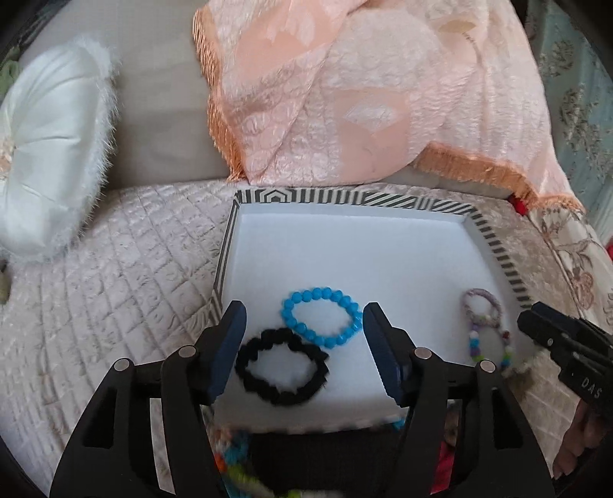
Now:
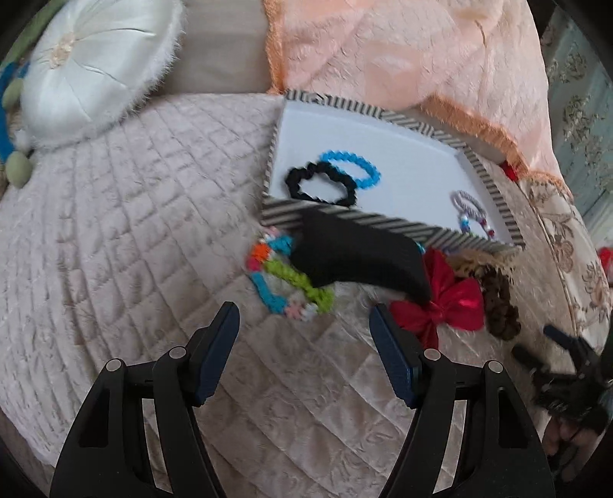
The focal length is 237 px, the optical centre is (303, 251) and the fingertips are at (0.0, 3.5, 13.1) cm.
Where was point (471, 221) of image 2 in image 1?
[482, 333]
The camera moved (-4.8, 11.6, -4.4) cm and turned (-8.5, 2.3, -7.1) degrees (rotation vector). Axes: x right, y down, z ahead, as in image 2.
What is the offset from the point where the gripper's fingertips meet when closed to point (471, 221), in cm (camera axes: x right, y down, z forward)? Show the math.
In image 1: (482, 333)
Lens distortion: too large to triangulate
Depth ~ 25.1 cm
Right of the camera ~ 22.1 cm
Down from the camera ~ -3.9 cm
Offset = (right, down, depth) - fingertips = (22.1, -3.9, 25.1) - (0.0, 3.5, 13.1) = (22.1, -7.4, 12.0) cm
Between the fingers? no
